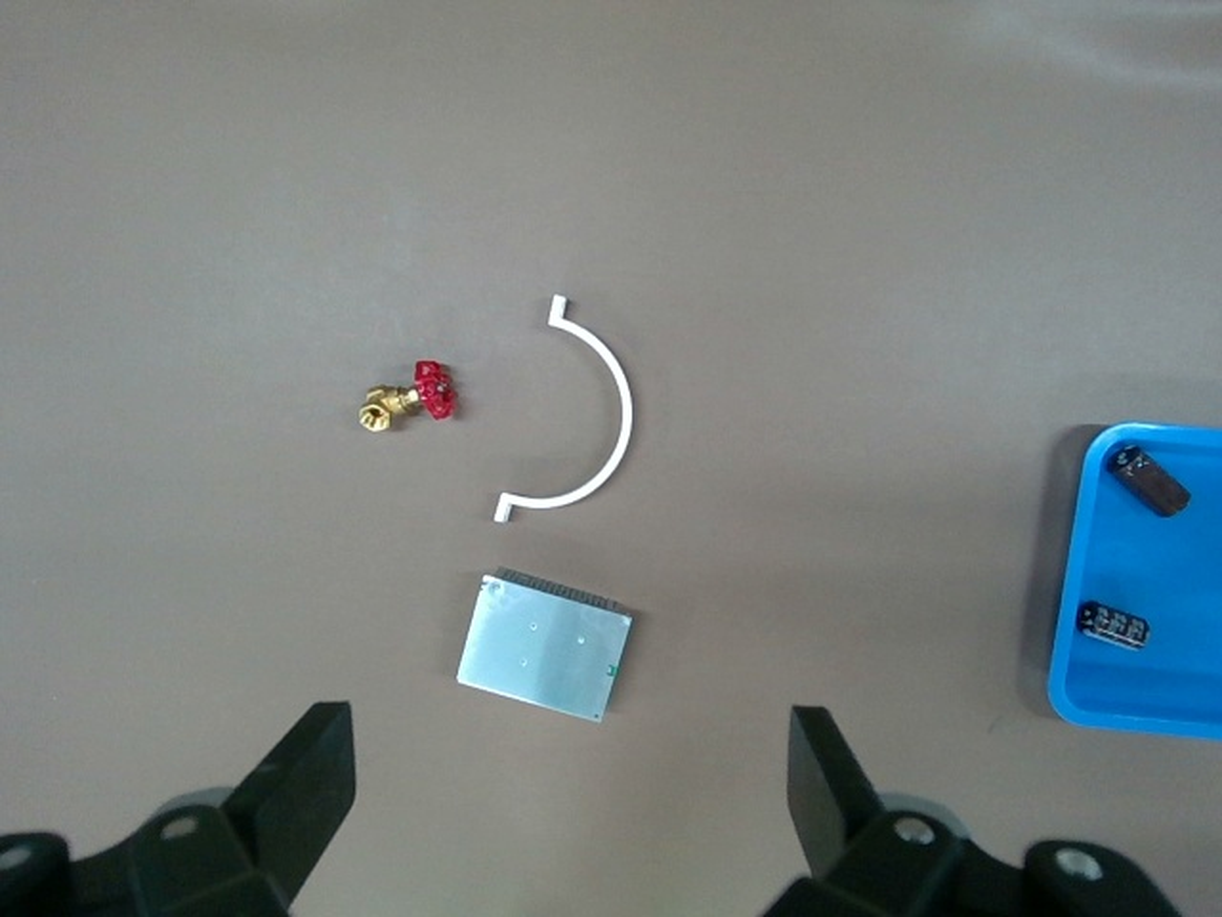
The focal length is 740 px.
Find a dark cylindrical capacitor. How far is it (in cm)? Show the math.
Pixel: (1152, 480)
Edges: (1115, 452), (1181, 511)
Span in pixels = sqrt((1181 - 1115)^2 + (511 - 452)^2) = 89 px
True span: about 7.1 cm
Distance from the camera = focal length * true span / span in pixels = 740 * 7.1 / 89 = 59.0 cm
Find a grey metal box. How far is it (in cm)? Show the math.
Pixel: (547, 646)
Edges: (470, 622), (620, 666)
Span in pixels = sqrt((620 - 470)^2 + (666 - 622)^2) = 156 px
True span: about 13.3 cm
Distance from the camera = focal length * true span / span in pixels = 740 * 13.3 / 156 = 63.1 cm
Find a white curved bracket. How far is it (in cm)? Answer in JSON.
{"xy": [627, 411], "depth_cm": 62.8}
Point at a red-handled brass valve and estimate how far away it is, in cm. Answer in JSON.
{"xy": [409, 396], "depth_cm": 62.0}
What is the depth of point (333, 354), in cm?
64.3
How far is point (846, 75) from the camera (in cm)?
60.8
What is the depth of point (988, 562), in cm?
64.9
